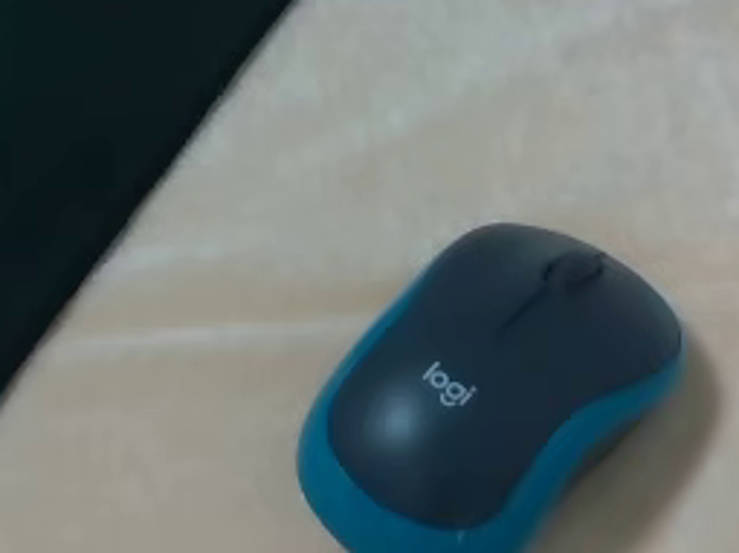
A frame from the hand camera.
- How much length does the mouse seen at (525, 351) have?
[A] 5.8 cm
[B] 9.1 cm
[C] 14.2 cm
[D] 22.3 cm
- [B]
